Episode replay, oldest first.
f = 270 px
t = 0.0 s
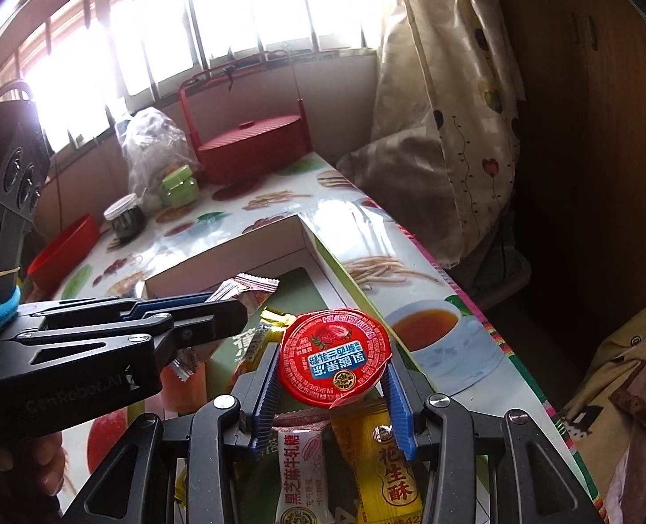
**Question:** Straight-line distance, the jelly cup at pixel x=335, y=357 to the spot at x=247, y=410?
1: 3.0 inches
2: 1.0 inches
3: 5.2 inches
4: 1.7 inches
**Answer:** 4

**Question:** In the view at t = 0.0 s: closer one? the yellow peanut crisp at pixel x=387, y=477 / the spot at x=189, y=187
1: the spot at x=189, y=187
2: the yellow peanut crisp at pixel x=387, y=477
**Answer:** 2

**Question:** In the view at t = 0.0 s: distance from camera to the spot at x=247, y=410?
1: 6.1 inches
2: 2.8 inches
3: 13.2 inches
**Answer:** 2

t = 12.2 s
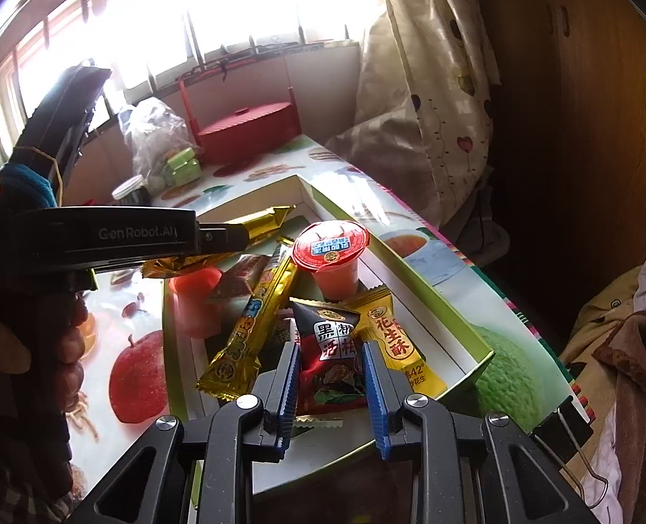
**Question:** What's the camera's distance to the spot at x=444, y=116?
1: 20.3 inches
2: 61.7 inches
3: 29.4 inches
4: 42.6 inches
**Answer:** 1

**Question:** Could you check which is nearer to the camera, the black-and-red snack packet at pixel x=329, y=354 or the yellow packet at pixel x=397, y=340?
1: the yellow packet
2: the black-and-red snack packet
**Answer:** 2

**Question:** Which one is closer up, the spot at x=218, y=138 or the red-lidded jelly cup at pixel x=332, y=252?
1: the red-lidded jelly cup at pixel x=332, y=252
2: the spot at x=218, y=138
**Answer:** 1

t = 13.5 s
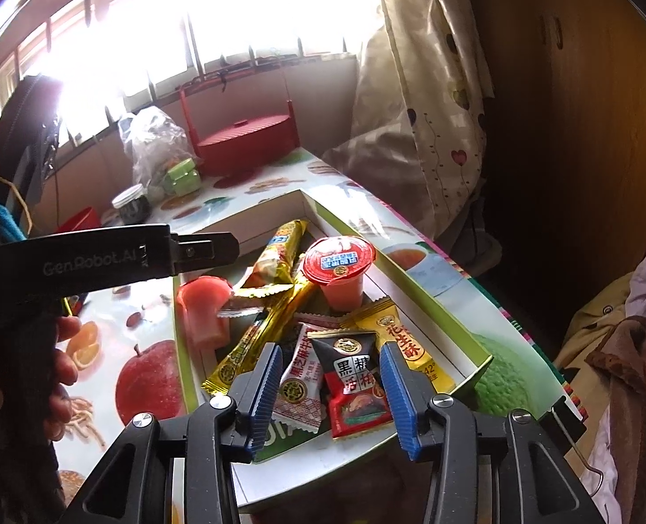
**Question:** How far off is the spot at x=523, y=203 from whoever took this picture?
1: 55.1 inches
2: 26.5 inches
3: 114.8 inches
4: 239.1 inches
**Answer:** 2

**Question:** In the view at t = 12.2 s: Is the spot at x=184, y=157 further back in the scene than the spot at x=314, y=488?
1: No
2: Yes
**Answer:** 2

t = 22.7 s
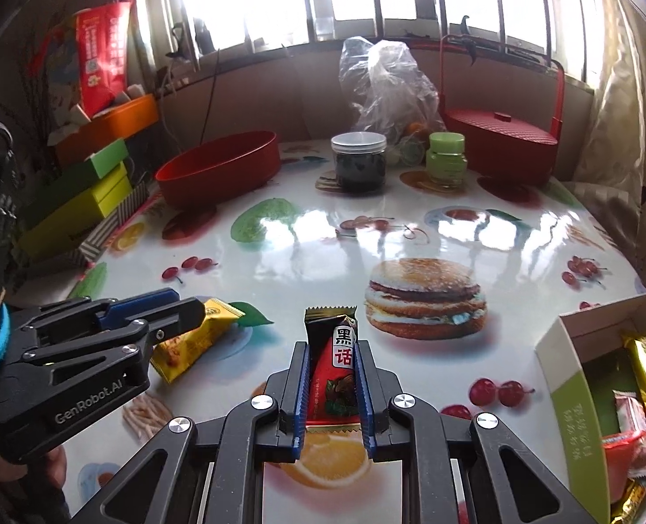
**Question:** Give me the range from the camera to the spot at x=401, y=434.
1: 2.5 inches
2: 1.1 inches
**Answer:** 1

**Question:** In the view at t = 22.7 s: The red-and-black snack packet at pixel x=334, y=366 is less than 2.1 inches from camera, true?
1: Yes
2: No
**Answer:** 2

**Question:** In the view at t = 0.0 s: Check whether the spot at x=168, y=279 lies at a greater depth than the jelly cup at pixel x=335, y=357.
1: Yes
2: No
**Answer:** 1

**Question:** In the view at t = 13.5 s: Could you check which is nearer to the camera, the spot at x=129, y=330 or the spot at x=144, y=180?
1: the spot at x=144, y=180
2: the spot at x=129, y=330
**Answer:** 2

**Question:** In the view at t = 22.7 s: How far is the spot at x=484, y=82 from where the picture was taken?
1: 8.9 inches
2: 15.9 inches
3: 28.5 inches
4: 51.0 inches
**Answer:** 2

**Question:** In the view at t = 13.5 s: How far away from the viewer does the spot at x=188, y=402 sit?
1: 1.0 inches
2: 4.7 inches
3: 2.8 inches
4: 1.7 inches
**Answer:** 2

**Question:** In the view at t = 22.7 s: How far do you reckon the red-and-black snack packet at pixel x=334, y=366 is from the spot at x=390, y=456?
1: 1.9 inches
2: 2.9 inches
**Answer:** 1

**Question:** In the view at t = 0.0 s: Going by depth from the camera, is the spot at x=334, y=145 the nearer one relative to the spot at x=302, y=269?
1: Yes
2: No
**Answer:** 2

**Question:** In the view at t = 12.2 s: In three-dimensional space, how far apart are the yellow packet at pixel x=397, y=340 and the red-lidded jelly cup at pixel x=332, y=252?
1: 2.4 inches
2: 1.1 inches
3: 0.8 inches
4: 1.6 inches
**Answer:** 1

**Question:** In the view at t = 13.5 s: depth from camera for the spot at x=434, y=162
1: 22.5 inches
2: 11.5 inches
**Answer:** 1

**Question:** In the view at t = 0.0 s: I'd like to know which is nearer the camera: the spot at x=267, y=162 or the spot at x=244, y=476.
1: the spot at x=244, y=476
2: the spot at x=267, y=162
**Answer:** 1

